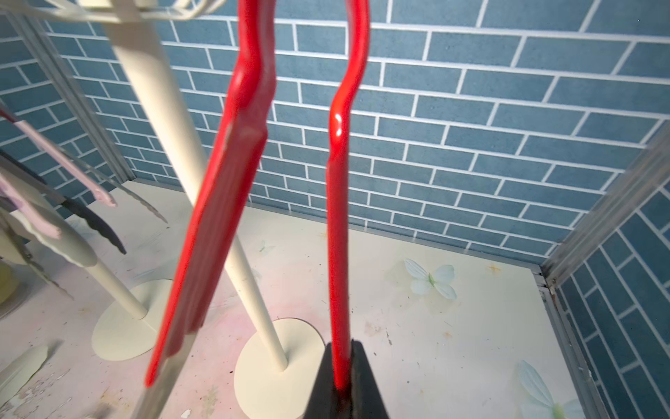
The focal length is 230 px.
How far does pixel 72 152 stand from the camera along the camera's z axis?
2.078ft

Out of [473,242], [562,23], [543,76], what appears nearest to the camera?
[562,23]

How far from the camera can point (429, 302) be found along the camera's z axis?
0.461 meters

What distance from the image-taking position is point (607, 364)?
15.83 inches

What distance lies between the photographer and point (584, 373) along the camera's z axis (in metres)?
0.406

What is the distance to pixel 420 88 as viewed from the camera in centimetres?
39.5

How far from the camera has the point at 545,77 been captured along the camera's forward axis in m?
0.334

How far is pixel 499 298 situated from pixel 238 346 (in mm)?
499

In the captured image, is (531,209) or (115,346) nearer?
(115,346)

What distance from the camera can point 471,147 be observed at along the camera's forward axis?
0.420 metres

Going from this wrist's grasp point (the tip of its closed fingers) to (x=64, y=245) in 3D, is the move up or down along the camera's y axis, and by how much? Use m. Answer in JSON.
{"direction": "up", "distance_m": 0.022}

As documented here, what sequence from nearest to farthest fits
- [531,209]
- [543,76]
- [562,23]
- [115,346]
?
[562,23] → [543,76] → [115,346] → [531,209]

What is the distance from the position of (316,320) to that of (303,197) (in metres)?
0.302

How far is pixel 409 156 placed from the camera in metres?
0.469

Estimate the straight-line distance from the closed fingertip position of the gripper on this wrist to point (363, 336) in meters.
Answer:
0.350

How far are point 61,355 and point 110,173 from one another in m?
0.546

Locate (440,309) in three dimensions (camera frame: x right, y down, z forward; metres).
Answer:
(0.195, 0.165, 0.452)

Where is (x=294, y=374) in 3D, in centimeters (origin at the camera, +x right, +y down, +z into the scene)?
(-6.8, 22.8, 36.6)

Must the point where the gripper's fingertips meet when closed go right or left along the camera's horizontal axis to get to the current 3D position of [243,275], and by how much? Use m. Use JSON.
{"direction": "left", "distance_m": 0.087}

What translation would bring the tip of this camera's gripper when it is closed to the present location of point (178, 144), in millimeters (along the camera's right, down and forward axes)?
(-87, -87, 32)

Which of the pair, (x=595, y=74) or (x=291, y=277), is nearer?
(x=595, y=74)

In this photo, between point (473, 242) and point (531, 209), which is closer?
point (531, 209)

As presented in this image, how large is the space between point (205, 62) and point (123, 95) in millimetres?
287

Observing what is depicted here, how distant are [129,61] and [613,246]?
0.671 m

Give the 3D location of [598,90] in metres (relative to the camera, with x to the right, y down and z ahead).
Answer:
(0.357, -0.163, 0.323)

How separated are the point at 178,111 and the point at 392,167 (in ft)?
1.396

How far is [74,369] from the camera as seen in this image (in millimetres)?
365
